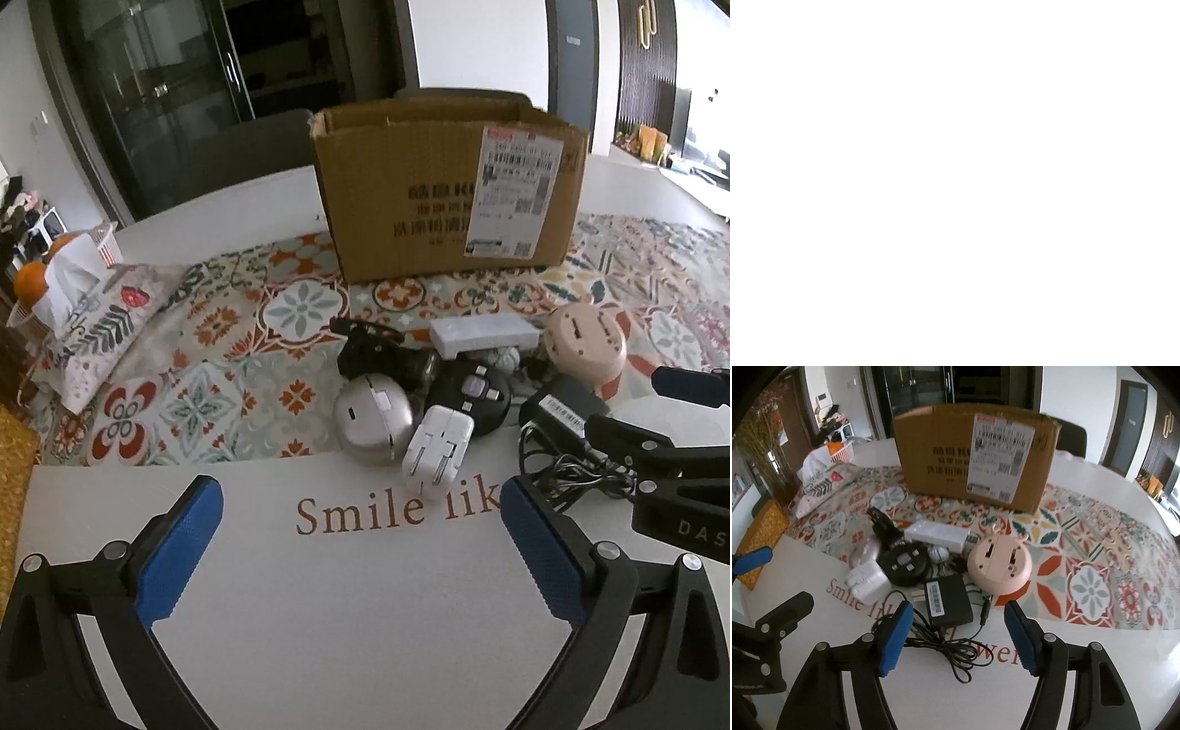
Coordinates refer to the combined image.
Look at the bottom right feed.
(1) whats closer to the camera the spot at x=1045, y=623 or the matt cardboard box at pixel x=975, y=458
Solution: The spot at x=1045, y=623
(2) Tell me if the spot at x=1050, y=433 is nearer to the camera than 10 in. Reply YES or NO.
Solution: YES
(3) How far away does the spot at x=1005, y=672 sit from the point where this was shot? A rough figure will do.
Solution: Roughly 14 cm
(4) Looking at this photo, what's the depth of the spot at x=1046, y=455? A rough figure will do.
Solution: Roughly 17 cm
